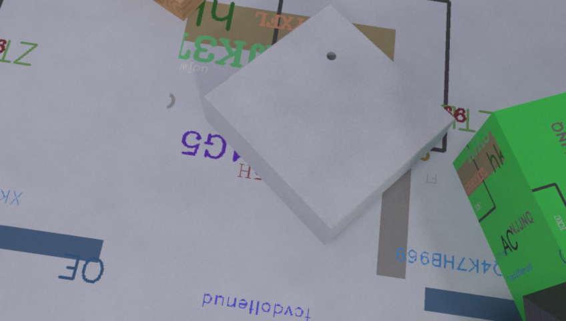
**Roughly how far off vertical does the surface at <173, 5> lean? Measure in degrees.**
0

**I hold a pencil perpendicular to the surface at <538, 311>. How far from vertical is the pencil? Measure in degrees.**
90

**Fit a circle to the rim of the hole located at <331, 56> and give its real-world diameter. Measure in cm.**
0.4

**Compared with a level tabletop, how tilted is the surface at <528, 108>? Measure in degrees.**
0

